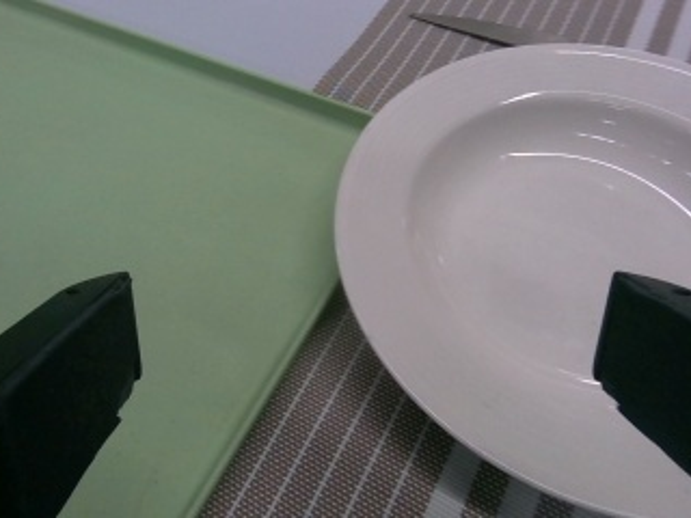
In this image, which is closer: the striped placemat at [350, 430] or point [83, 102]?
The striped placemat at [350, 430] is closer to the camera.
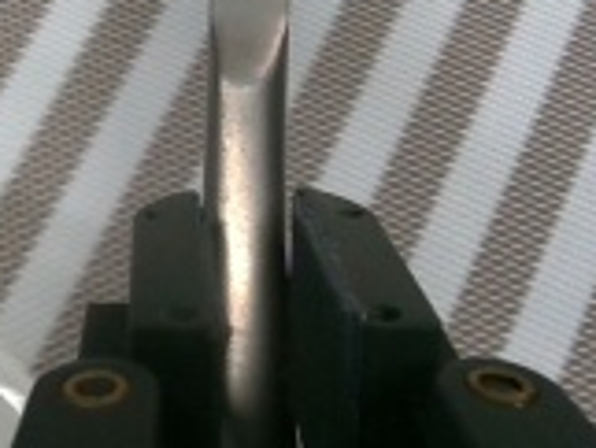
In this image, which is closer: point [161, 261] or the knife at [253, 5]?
Point [161, 261] is closer to the camera.
